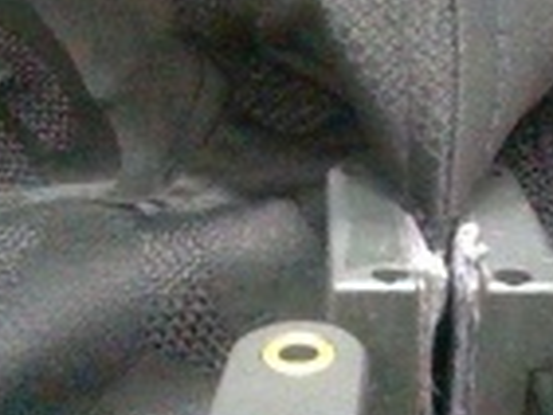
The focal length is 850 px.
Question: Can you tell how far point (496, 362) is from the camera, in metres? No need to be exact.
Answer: about 0.08 metres

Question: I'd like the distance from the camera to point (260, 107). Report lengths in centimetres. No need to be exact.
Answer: about 11 centimetres

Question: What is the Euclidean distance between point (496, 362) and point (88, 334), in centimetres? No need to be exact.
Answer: about 4 centimetres

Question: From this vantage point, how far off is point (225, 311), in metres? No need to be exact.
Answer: about 0.10 metres

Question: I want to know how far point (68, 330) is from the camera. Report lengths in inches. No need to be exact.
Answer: about 4 inches

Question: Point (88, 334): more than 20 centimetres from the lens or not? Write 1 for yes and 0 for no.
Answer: 0

